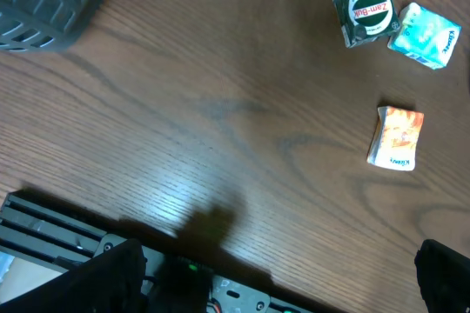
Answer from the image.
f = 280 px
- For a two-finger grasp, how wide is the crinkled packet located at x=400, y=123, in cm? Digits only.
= 4.9
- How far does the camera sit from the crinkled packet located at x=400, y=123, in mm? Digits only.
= 336
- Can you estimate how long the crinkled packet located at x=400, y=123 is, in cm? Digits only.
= 7.2
